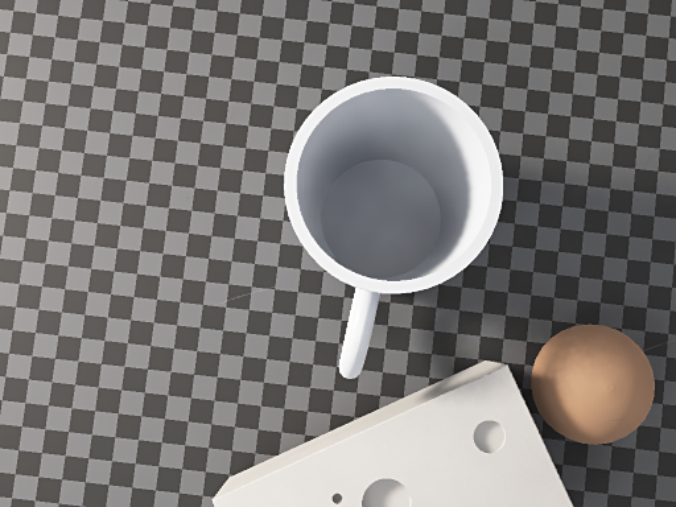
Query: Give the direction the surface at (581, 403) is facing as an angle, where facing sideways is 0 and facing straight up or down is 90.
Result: 60°.
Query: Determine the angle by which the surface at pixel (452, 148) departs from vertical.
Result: 4°.
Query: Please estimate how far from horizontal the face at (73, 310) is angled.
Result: 0°.
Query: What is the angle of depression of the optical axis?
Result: 85°.
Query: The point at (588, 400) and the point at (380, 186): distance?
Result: 15cm.
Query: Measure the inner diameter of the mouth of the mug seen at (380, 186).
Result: 8cm.
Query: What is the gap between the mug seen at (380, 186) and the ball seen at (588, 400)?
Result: 6cm.
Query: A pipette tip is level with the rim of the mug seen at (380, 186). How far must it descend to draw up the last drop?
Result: 10cm.
